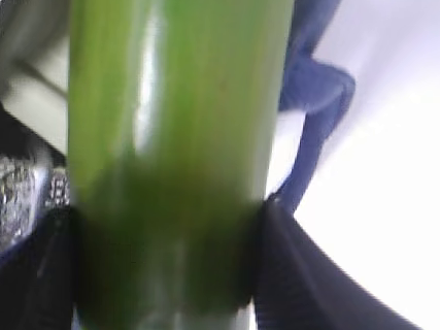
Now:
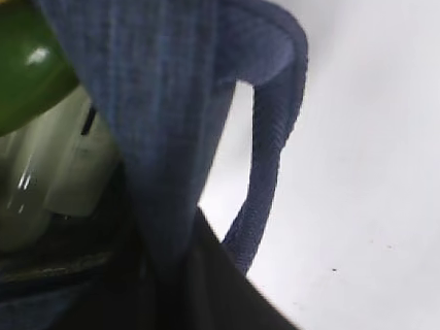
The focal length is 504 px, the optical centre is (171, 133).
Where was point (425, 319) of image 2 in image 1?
out of view
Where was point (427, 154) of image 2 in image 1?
out of view
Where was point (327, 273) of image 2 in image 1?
out of view
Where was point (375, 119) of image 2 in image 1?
out of view
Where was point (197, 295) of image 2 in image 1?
on the gripper
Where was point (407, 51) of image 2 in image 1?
out of view
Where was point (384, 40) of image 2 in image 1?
out of view
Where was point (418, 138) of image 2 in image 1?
out of view
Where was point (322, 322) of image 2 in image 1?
out of view
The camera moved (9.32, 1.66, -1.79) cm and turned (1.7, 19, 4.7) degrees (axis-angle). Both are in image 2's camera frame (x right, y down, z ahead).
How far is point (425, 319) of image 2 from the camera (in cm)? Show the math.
Match in image 1: out of view, so can't triangulate
Estimated depth: about 30.6 cm
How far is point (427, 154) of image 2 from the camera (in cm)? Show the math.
Match in image 1: out of view, so can't triangulate
Estimated depth: about 29.9 cm
